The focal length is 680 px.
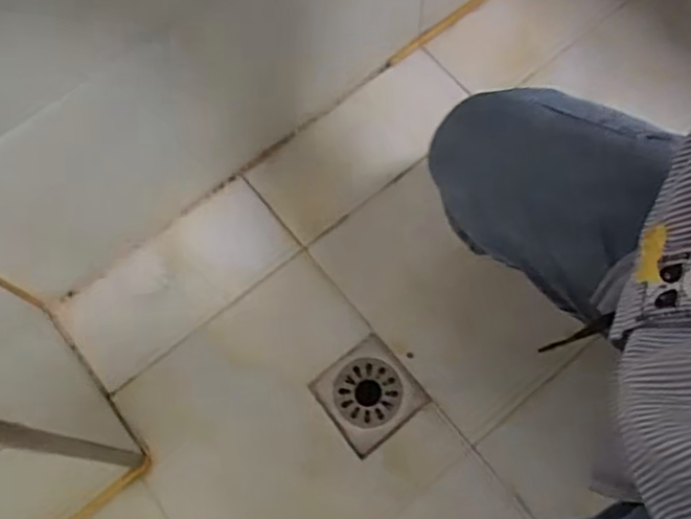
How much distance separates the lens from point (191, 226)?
0.813 m

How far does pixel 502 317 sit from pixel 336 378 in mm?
199

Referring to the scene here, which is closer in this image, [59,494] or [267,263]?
[59,494]

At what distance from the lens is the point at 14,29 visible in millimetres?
483

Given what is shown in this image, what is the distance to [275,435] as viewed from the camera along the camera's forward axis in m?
0.742

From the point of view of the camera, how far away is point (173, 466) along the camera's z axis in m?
0.721

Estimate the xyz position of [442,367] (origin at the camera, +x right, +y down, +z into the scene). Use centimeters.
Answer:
(10.9, 12.1, 75.9)

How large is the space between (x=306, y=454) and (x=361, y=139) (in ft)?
1.271

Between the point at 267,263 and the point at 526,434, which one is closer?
the point at 526,434

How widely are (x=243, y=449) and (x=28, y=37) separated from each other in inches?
17.92

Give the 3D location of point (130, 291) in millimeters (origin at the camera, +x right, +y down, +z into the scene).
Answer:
(-255, 38, 804)

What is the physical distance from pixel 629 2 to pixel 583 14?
0.064 metres

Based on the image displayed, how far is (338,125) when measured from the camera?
33.93 inches

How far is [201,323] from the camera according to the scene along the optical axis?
0.787 meters

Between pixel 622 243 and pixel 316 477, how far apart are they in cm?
40.9

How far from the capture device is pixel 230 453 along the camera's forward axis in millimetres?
732

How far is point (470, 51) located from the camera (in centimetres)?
87.5

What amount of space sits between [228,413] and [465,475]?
10.43 inches

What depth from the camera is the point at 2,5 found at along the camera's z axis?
1.516 ft

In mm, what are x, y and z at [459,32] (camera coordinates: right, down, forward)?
(148, -293, 879)
